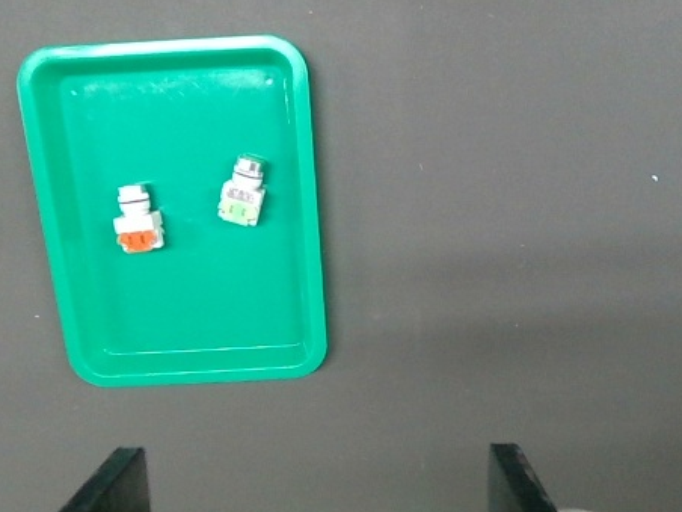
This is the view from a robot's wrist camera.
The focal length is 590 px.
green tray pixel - (171, 366)
